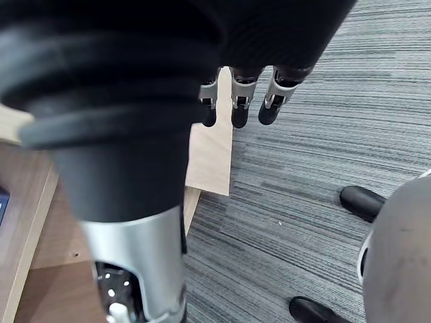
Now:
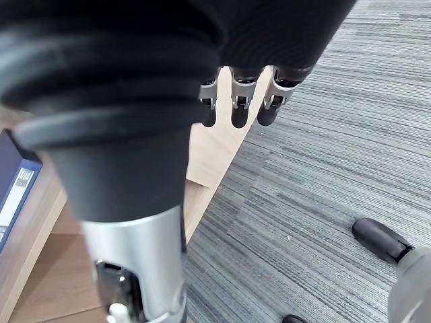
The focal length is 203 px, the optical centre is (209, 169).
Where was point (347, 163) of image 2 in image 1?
[319, 141]
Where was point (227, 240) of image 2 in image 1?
[222, 238]
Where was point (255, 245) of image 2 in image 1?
[249, 238]
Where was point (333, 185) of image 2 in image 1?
[311, 164]
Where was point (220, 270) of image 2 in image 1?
[220, 270]
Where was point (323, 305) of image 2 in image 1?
[325, 281]
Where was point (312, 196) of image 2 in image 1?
[294, 178]
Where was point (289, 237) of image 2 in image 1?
[280, 223]
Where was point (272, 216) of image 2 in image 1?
[260, 205]
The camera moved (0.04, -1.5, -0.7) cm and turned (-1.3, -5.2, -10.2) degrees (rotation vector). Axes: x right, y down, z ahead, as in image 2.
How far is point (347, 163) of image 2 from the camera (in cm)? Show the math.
In image 1: (319, 141)
Lens distortion: small
Without the rotation = (319, 141) rotated by (1.3, 5.2, 10.2) degrees = (348, 157)
Disparity in y = 157 - 163 = -6 px, too small to triangulate
Depth by eye: about 55.9 cm
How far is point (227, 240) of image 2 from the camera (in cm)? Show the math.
In image 1: (222, 238)
Lens distortion: small
Without the rotation = (222, 238) rotated by (1.3, 5.2, 10.2) degrees = (228, 236)
Disparity in y = 236 - 240 = -4 px, too small to triangulate
Depth by eye: about 68.0 cm
